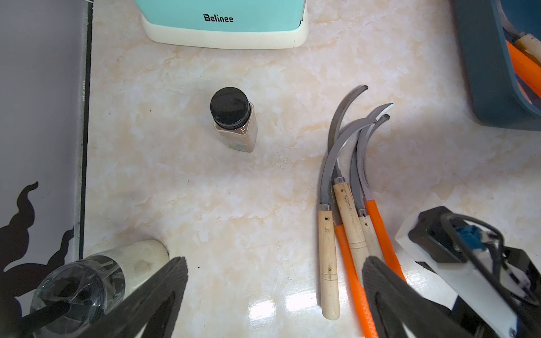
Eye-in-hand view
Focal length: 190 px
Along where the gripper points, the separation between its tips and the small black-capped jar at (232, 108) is 0.14 m.
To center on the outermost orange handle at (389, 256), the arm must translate right.
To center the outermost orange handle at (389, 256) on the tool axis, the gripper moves 0.16 m right and 0.14 m down.
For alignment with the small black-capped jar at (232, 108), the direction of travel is left.
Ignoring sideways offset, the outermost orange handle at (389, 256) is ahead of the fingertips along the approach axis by 0.12 m.
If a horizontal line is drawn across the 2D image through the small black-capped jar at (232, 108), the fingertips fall below it.
